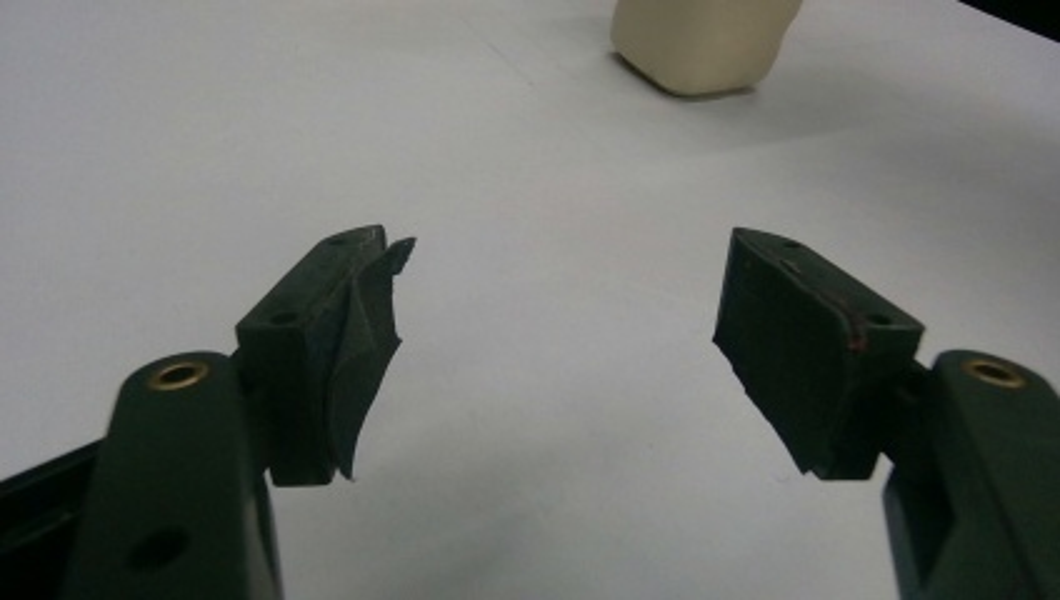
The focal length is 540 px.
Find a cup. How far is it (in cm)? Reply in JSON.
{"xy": [706, 41], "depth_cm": 28.1}
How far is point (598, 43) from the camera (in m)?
0.355
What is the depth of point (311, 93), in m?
0.265
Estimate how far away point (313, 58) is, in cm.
29.1
